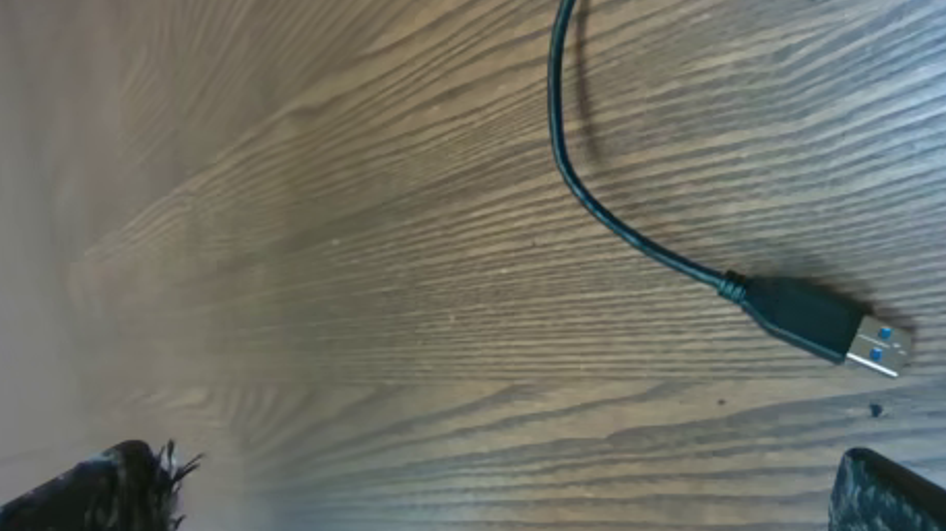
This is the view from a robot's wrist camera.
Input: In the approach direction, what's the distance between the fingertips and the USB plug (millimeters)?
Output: 77 mm
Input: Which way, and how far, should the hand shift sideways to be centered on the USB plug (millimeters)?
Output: Right by 79 mm
